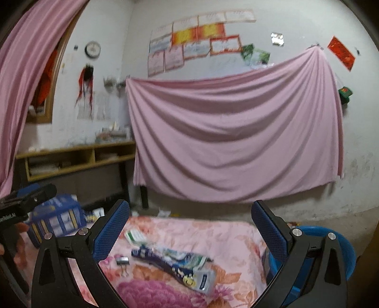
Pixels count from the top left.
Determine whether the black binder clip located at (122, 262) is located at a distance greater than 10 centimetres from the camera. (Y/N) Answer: Y.
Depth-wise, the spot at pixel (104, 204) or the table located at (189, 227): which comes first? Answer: The table located at (189, 227).
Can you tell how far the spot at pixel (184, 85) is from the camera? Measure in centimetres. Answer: 110.7 centimetres.
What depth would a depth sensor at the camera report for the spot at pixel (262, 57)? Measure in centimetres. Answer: 89.2 centimetres.
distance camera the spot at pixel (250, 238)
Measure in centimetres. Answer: 29.0 centimetres.
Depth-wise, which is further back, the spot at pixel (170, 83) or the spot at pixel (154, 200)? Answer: The spot at pixel (154, 200).
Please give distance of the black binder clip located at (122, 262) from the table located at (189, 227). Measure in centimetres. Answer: 19.6 centimetres.
